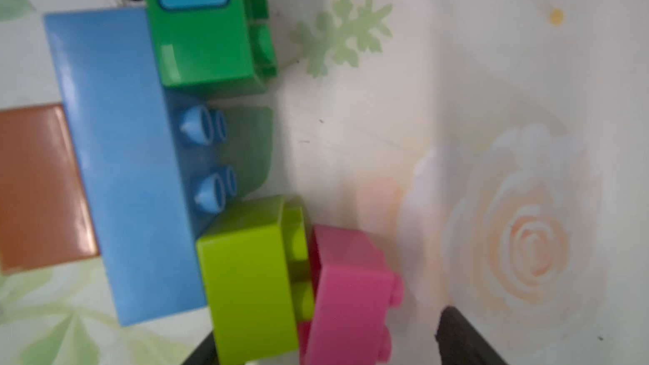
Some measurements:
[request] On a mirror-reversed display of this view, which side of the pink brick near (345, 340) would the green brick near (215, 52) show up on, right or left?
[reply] Right
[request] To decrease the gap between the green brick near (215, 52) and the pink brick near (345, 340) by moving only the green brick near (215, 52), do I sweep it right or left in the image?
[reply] Right
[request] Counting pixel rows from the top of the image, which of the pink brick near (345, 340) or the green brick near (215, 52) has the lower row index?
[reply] The green brick
